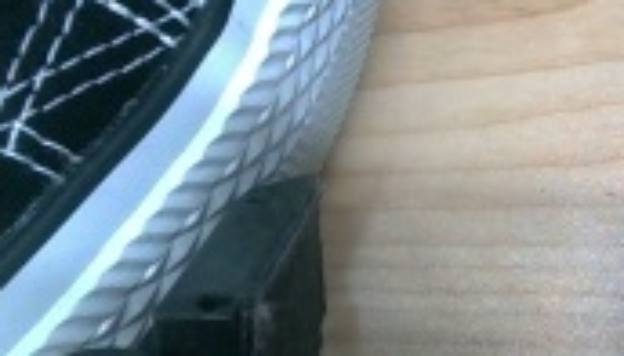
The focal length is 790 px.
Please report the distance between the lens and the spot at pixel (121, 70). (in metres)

About 0.123 m

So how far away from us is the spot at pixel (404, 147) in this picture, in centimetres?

About 12.8 cm

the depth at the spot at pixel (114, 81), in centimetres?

About 12.2 cm

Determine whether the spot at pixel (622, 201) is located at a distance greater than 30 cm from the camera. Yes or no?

No

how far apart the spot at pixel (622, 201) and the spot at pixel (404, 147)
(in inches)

About 1.4 in

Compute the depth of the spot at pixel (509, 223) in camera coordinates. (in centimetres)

About 11.8 cm

